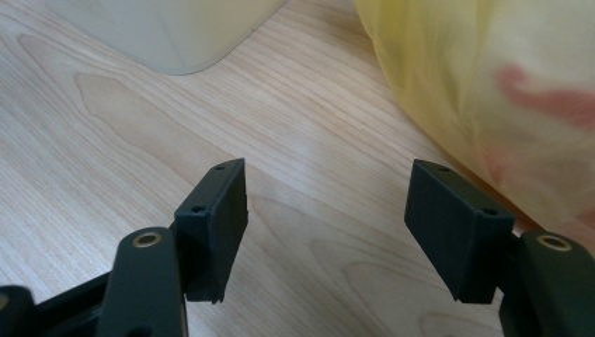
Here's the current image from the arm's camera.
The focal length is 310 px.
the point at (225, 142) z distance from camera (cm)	14.2
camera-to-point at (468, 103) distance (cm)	8.7
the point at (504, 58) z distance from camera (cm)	8.0
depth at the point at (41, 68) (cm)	17.2
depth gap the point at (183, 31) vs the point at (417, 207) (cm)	5.3
